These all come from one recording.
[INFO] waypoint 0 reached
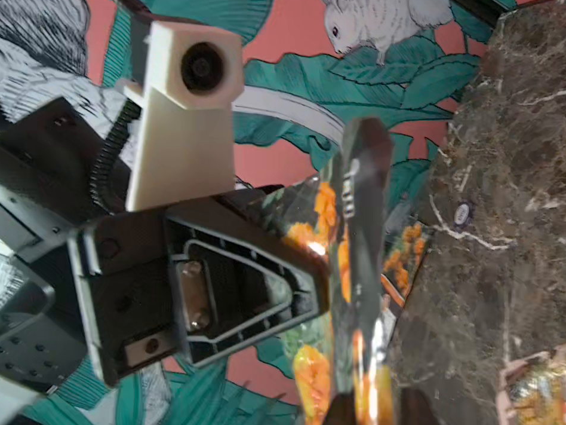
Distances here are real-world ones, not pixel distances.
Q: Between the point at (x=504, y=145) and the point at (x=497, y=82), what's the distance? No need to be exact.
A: 11 cm.
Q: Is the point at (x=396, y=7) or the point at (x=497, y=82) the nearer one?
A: The point at (x=497, y=82).
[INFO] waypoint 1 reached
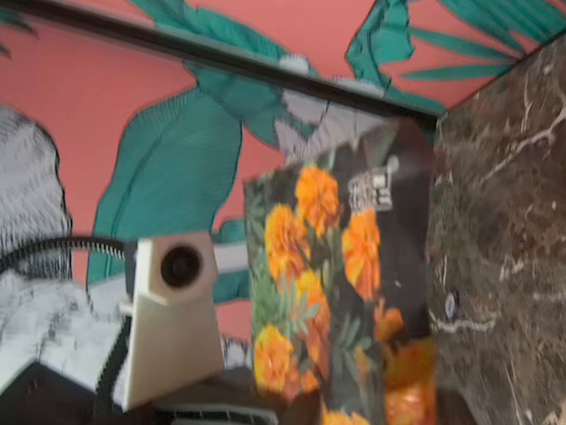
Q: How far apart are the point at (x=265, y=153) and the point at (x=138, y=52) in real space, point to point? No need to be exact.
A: 26 cm.
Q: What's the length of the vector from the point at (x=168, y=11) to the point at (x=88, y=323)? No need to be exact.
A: 46 cm.
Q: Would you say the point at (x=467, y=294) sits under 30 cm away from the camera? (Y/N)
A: N.
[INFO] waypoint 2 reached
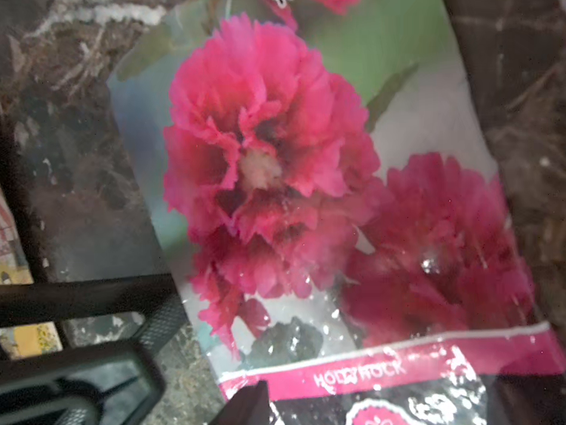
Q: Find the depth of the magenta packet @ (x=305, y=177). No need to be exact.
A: 11 cm.
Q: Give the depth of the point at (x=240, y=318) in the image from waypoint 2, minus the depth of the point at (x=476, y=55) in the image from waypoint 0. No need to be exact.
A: -50 cm.
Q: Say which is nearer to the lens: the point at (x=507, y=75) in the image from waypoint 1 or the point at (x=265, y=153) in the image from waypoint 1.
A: The point at (x=507, y=75) in the image from waypoint 1.
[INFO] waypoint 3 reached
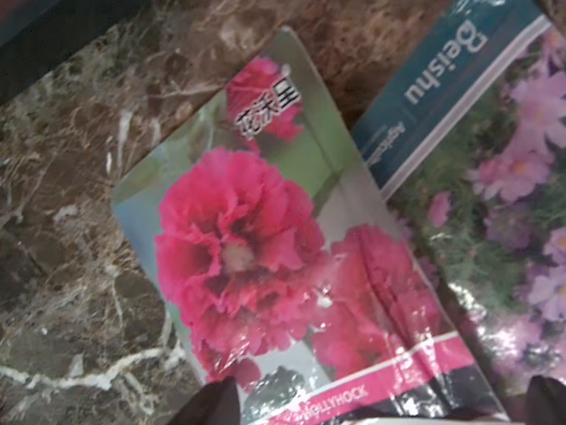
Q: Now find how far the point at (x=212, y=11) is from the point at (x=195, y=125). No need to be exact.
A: 4 cm.
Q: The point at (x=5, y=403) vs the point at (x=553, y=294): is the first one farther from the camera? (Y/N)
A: Y.
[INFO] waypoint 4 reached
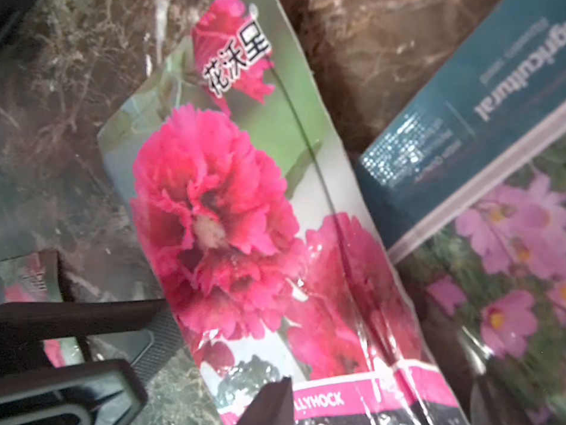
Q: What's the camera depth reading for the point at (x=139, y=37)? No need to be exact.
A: 15 cm.
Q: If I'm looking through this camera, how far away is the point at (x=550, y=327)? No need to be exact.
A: 7 cm.
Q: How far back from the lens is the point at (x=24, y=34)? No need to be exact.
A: 20 cm.
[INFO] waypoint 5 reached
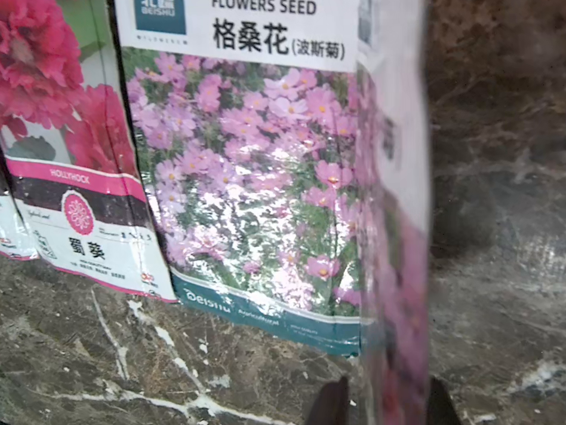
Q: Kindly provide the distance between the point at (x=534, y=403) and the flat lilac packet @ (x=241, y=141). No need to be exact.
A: 17 cm.
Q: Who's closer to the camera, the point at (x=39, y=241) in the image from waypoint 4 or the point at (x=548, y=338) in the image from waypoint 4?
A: The point at (x=548, y=338) in the image from waypoint 4.
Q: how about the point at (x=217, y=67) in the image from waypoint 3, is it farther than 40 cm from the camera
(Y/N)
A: N.
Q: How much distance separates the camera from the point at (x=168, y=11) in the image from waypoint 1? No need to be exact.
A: 65 cm.
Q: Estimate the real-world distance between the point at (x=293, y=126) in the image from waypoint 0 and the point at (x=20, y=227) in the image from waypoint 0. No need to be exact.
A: 49 cm.
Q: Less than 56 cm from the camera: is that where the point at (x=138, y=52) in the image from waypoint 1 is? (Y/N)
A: N.
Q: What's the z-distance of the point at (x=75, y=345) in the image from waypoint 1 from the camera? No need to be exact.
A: 70 cm.
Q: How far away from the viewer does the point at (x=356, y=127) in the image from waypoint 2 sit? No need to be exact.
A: 9 cm.
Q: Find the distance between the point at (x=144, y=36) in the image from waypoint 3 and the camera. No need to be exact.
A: 18 cm.
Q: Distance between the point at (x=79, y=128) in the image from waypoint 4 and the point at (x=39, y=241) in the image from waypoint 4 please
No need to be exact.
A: 9 cm.
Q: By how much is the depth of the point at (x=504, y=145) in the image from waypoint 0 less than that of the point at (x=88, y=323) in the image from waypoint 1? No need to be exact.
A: 26 cm.
